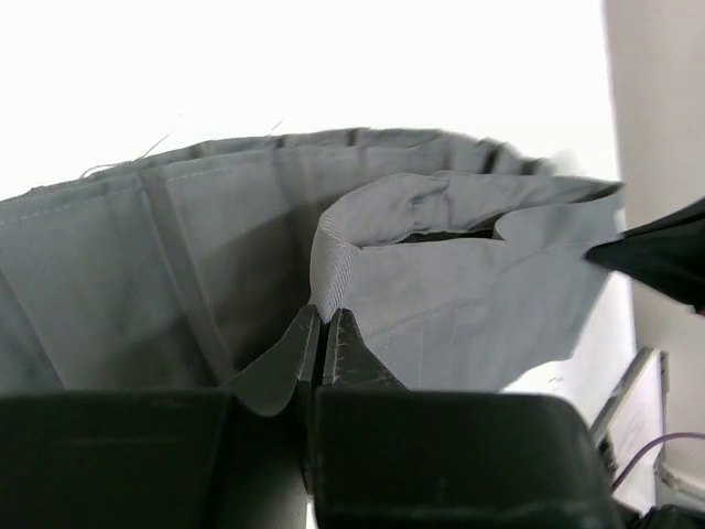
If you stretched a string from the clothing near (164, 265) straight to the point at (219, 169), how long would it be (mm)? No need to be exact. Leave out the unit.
52
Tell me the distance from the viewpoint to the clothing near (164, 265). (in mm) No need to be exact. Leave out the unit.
196
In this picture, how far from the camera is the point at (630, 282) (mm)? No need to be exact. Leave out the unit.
615
